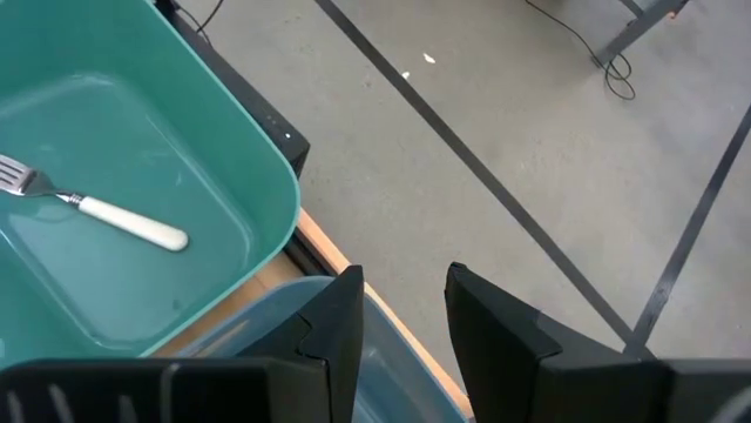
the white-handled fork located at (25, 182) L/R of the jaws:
left
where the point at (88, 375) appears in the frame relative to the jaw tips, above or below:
below
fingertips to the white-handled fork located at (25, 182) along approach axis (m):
0.19
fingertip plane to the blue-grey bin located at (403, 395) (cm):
12
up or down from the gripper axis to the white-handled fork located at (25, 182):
down
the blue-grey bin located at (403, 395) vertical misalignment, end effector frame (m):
down 0.17
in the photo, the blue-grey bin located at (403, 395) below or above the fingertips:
below
